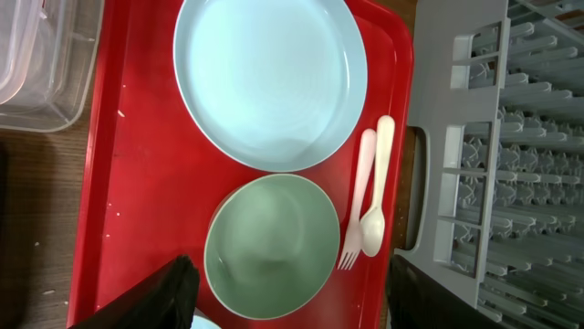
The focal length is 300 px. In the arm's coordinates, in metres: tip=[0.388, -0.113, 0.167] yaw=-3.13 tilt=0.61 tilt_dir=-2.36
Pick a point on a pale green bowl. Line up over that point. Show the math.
Pale green bowl: at (275, 234)
Where the gripper would land: (198, 195)
Offset right in the image ≈ 0.071 m
Offset up in the image ≈ -0.041 m
Image right, in the arm's axes = (cos(yaw), sin(yaw)) = (cos(-3.13), sin(-3.13)) = (-1.000, -0.012)
Image up, in the arm's axes = (-sin(yaw), cos(yaw)) = (0.012, -1.000)
Move = offset right × image right + offset up × image up = 0.071 × (-1.000, -0.012) + (-0.041) × (0.012, -1.000) = (-0.071, 0.040) m
Goal = tip + move = (0.388, -0.113) + (-0.071, 0.040) = (0.317, -0.073) m
Length of the move = √((-0.071)² + 0.040²) = 0.081 m
Lined up before moving (within 0.02 m)? 0.081 ≥ 0.02, so no
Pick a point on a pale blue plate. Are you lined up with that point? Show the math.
Pale blue plate: at (270, 60)
Where the gripper would land: (198, 195)
Offset right in the image ≈ 0.064 m
Offset up in the image ≈ 0.121 m
Image right, in the arm's axes = (cos(yaw), sin(yaw)) = (cos(-3.13), sin(-3.13)) = (-1.000, -0.012)
Image up, in the arm's axes = (-sin(yaw), cos(yaw)) = (0.012, -1.000)
Move = offset right × image right + offset up × image up = 0.064 × (-1.000, -0.012) + 0.121 × (0.012, -1.000) = (-0.063, -0.122) m
Goal = tip + move = (0.388, -0.113) + (-0.063, -0.122) = (0.325, -0.235) m
Length of the move = √((-0.063)² + (-0.122)²) = 0.137 m
Lined up (within 0.02 m)? 0.137 ≥ 0.02, so no
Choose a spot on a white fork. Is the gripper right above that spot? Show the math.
White fork: at (353, 236)
Where the gripper would land: (198, 195)
Offset right in the image ≈ 0.161 m
Offset up in the image ≈ -0.053 m
Image right, in the arm's axes = (cos(yaw), sin(yaw)) = (cos(-3.13), sin(-3.13)) = (-1.000, -0.012)
Image up, in the arm's axes = (-sin(yaw), cos(yaw)) = (0.012, -1.000)
Move = offset right × image right + offset up × image up = 0.161 × (-1.000, -0.012) + (-0.053) × (0.012, -1.000) = (-0.162, 0.051) m
Goal = tip + move = (0.388, -0.113) + (-0.162, 0.051) = (0.226, -0.062) m
Length of the move = √((-0.162)² + 0.051²) = 0.170 m
Lined up (within 0.02 m)? 0.170 ≥ 0.02, so no
